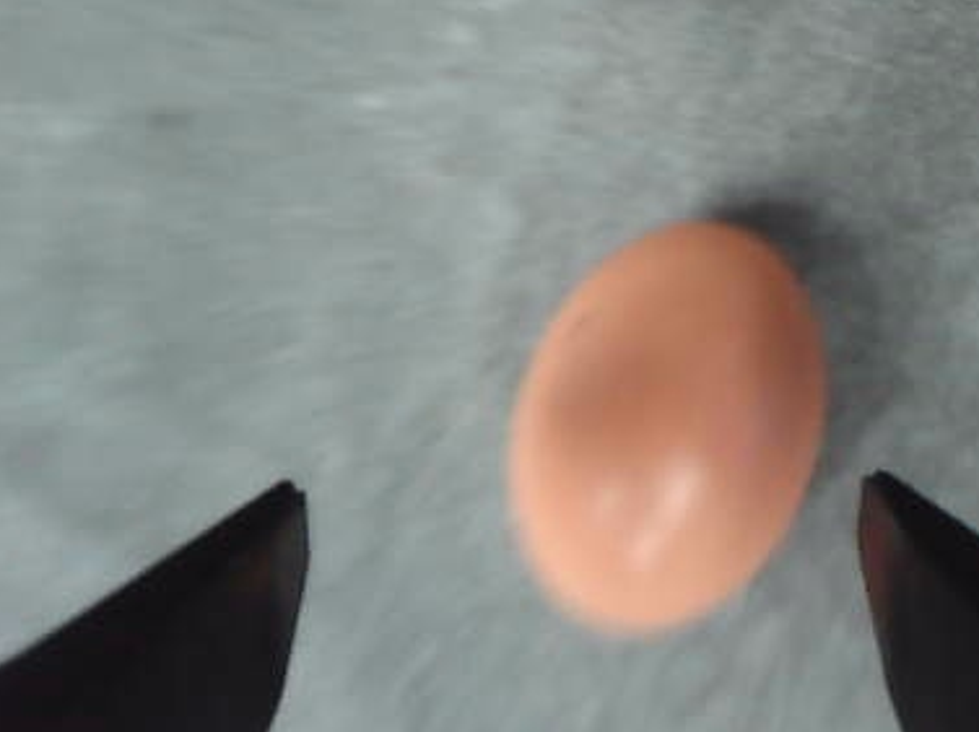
**Question:** How far in the gripper's pointing direction does the egg lie beyond the fingertips?
(A) 34 millimeters
(B) 55 millimeters
(C) 88 millimeters
**Answer:** (A)

**Question:** What lateral correction lines the TCP up with the egg?
**Answer:** 11 millimeters right

